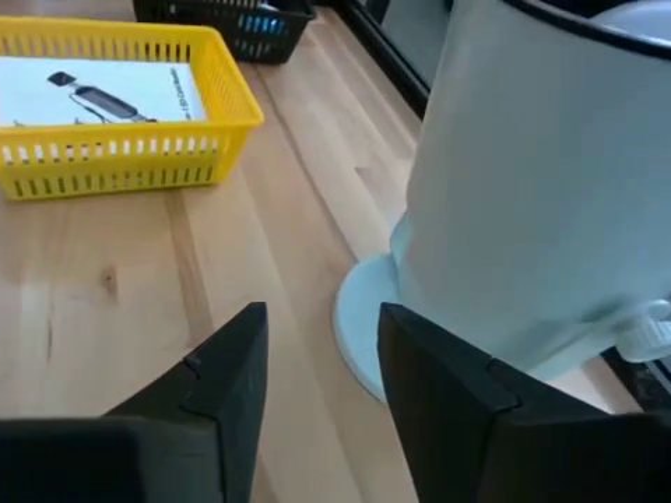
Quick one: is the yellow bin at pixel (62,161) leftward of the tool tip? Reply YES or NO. YES
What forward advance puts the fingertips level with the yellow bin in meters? About 0.140 meters.
